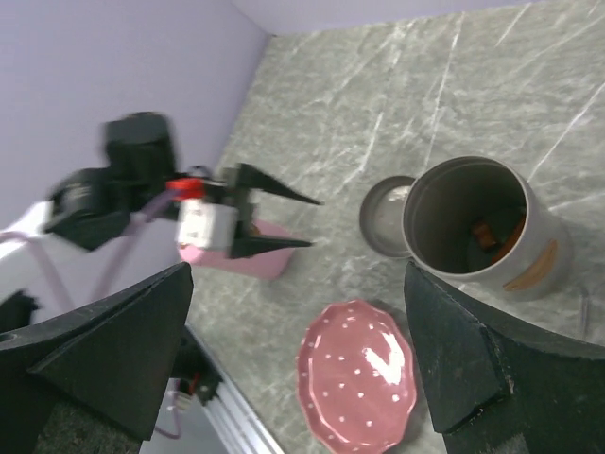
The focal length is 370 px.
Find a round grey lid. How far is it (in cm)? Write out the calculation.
Position in the image: (381, 212)
Edge pixels: (382, 255), (387, 178)
Size in the image = sqrt((387 - 382)^2 + (255 - 178)^2) = 77 px
True size ≈ 10.7 cm
Depth = focal length * true size / size in the image = 370 * 10.7 / 77 = 51.4 cm
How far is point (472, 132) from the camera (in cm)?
48.1
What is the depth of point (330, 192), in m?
0.64
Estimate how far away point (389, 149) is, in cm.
57.1
